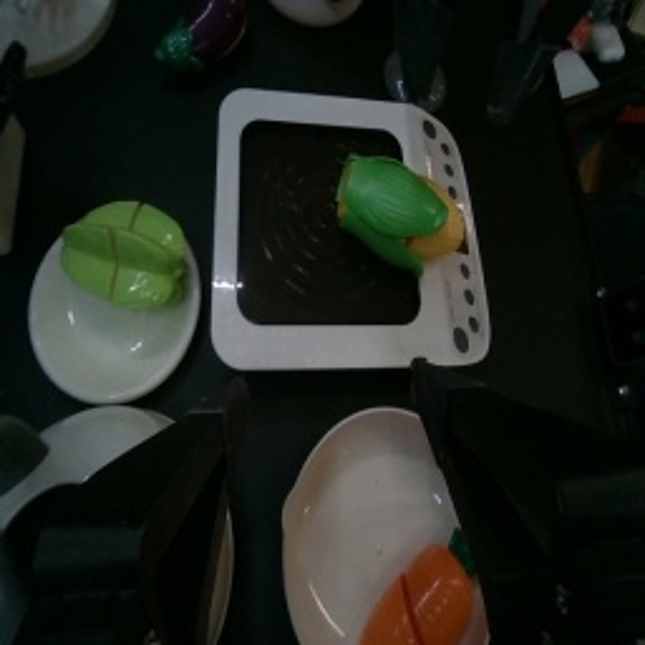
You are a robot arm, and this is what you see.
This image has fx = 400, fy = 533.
* **spatial distance the tray seen at (323, 343) to the corn seen at (396, 207) (m):** 0.07
* **depth reading for the tray seen at (323, 343) (m):** 0.24
* **dist the point at (416, 530) to the point at (107, 442) (m):** 0.18
* **farther target (the point at (610, 416), the corn seen at (396, 207)):** point at (610, 416)
* **camera-to-point at (149, 217) distance (m):** 0.23
* **foreground pick, the point at (379, 149) vs the point at (343, 308):** point at (343, 308)
* **distance camera to the point at (416, 530) (m):** 0.24
